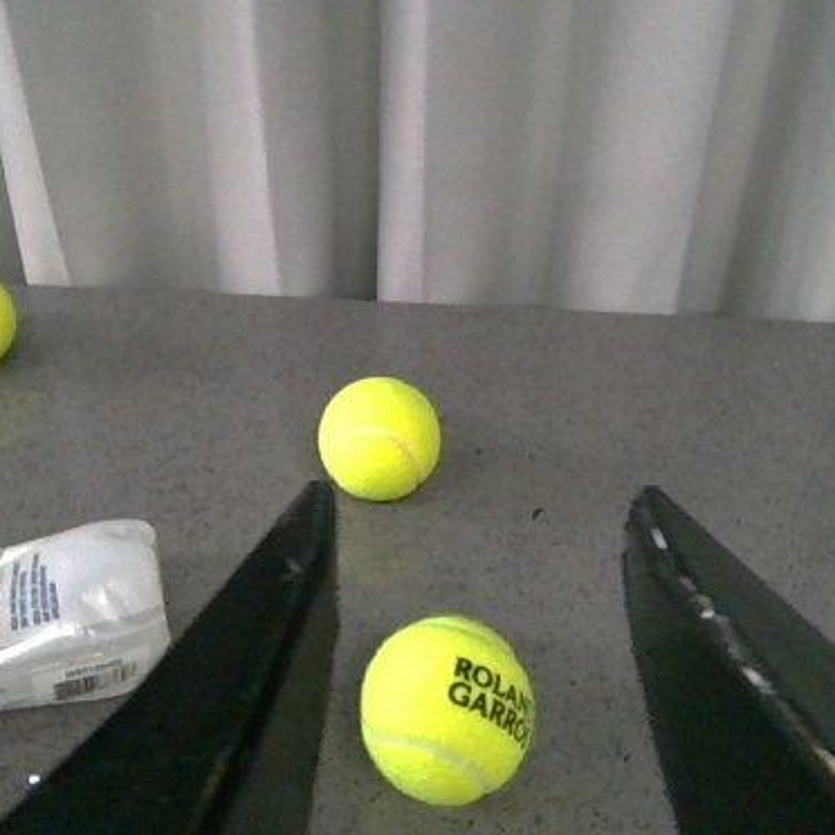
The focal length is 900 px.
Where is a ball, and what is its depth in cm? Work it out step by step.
Location: (447, 701)
Endpoints: (362, 710), (535, 710)
Apparent size = 535 - 362 = 173 px
Real size ≈ 6.6 cm
Depth = focal length · real size / apparent size = 900 · 6.6 / 173 = 34.3 cm
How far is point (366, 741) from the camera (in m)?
0.343
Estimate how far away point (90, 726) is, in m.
0.380
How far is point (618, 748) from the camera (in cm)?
37.5
